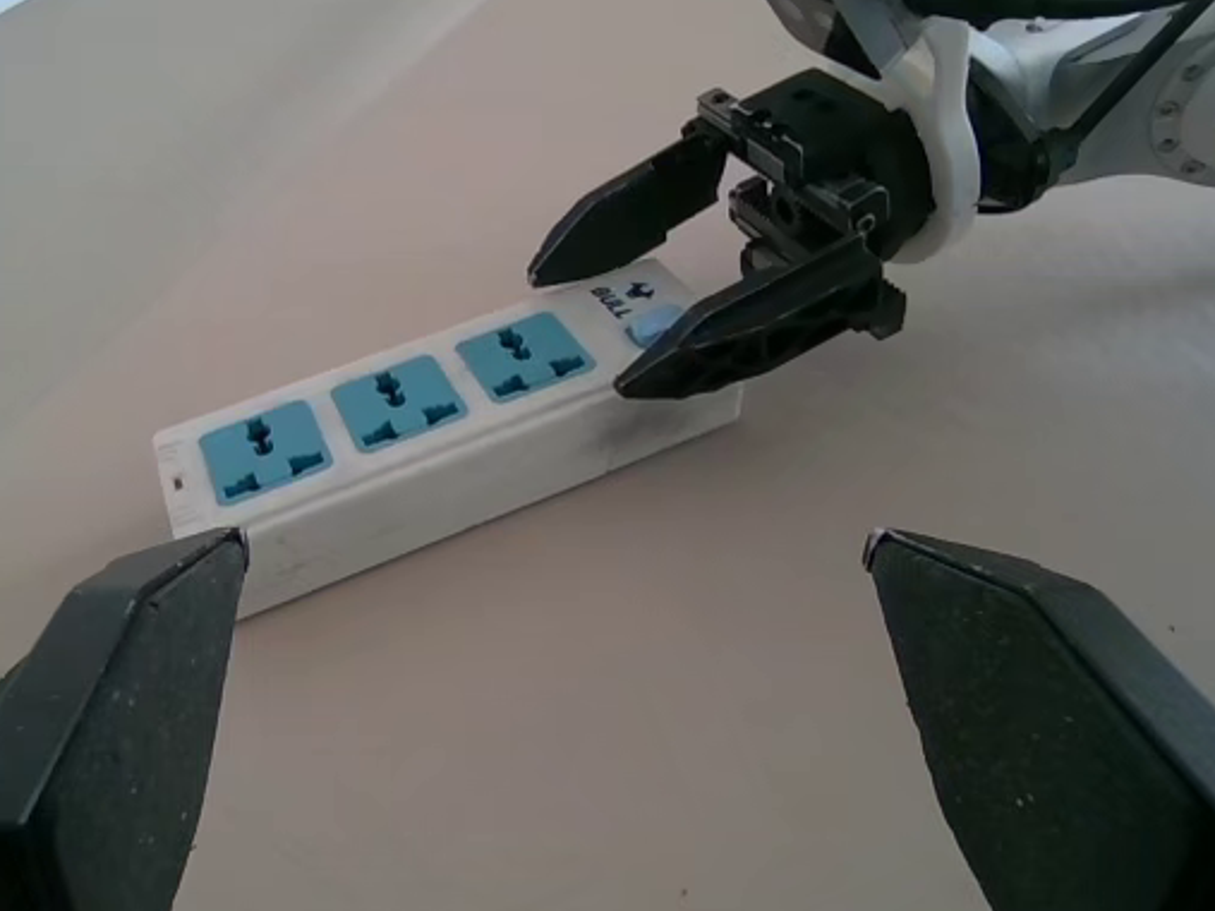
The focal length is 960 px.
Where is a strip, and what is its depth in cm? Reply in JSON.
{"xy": [442, 430], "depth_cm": 25.9}
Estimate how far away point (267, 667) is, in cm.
25.2
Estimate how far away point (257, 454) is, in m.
0.265
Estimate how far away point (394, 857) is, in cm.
21.1
